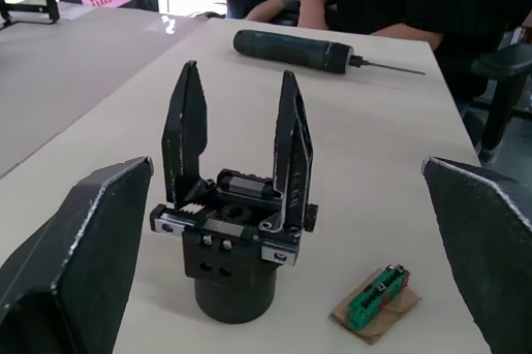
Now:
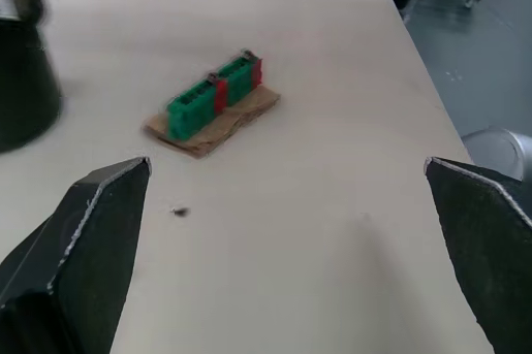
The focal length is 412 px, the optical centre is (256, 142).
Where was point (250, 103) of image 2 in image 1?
[401, 303]
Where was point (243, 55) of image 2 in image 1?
[397, 269]
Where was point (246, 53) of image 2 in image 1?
[399, 267]
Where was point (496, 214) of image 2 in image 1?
on the gripper
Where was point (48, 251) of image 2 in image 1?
on the gripper
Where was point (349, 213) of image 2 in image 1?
out of view
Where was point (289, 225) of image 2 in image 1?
out of view
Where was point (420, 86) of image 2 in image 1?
hidden
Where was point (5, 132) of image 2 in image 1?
[252, 314]
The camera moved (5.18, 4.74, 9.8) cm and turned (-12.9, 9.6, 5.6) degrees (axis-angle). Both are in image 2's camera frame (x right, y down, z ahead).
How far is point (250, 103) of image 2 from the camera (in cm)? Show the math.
In image 1: (401, 303)
Lens distortion: small
Corrected for the turn = (401, 303) rotated by (12.9, -9.6, -5.6) degrees = (330, 189)
Shift in y = 189 - 103 = 86 px
Pixels from centre = 189 - 142 = 47 px
Depth = (focal length * move down - pixels from centre * move ahead) / shift = (412 * 4.74 - 47 * 9.8) / 86 = (1952.88 - 460.6) / 86 = 1492.28 / 86 = 17.4 cm
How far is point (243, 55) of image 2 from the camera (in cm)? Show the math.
In image 1: (397, 269)
Lens distortion: small
Corrected for the turn = (397, 269) rotated by (12.9, -9.6, -5.6) degrees = (326, 159)
Shift in y = 159 - 55 = 104 px
Pixels from centre = 159 - 142 = 17 px
Depth = (focal length * move down - pixels from centre * move ahead) / shift = (412 * 4.74 - 17 * 9.8) / 104 = (1952.88 - 166.6) / 104 = 1786.28 / 104 = 17.2 cm
